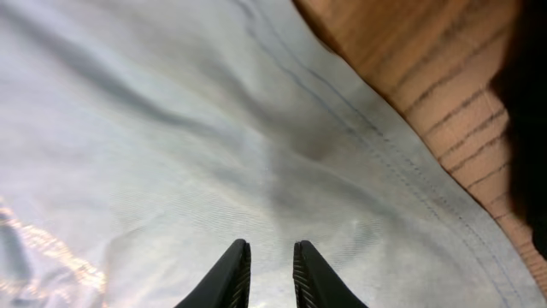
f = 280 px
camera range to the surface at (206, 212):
6 inches
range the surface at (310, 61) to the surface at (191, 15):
2 inches
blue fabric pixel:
(154, 128)
